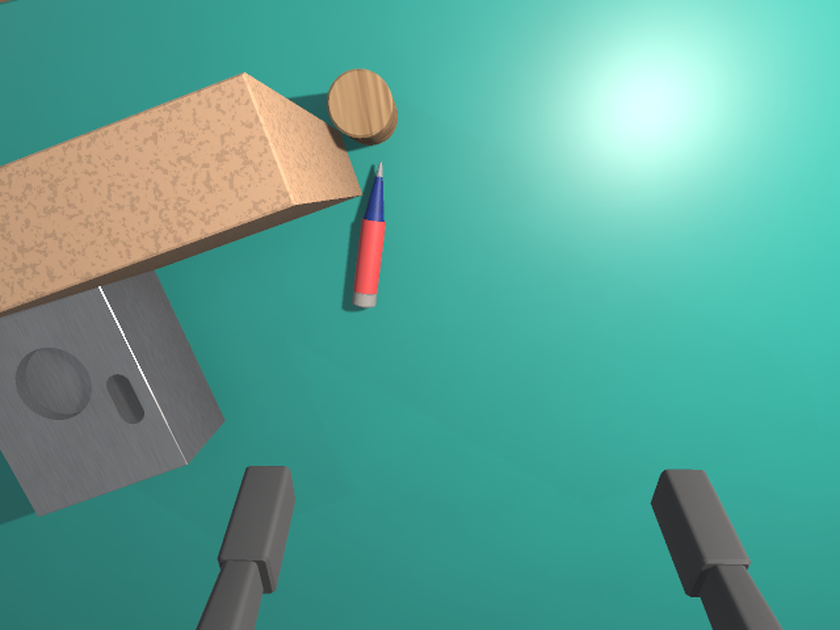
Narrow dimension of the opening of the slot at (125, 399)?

About 1.5 centimetres.

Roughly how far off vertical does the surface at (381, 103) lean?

About 90 deg.

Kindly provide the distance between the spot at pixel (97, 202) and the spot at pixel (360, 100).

About 16.9 centimetres.

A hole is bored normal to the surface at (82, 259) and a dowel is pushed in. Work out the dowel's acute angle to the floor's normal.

About 0 deg.

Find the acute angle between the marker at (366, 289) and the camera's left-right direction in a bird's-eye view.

About 82 deg.

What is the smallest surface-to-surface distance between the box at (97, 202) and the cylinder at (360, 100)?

About 0.4 centimetres.

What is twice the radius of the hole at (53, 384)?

About 4.6 centimetres.

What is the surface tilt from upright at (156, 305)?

About 0 deg.

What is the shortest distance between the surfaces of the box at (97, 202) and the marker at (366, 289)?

About 0.5 centimetres.

